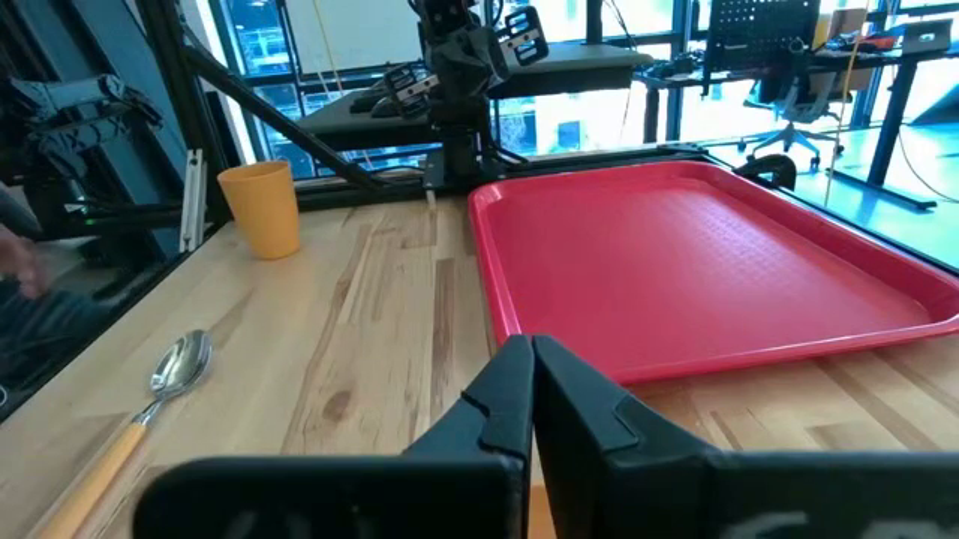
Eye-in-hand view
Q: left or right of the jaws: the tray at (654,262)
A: Right, judging by the image.
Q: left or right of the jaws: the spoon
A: Left, judging by the image.
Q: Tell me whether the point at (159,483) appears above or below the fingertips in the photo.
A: In the photo, the point at (159,483) is below the fingertips.
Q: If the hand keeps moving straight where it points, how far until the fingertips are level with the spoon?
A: Approx. 232 millimetres.
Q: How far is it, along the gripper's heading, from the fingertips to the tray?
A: 358 millimetres from the fingertips.
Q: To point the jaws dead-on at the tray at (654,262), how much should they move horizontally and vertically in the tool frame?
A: It's 155 millimetres right and 105 millimetres down.
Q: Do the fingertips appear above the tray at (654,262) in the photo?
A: No.
